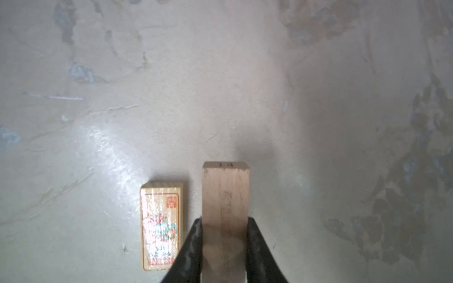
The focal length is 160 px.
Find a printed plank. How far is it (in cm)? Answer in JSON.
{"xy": [161, 225], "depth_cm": 11.9}
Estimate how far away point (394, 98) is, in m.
0.149
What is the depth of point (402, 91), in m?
0.149
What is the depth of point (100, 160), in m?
0.124
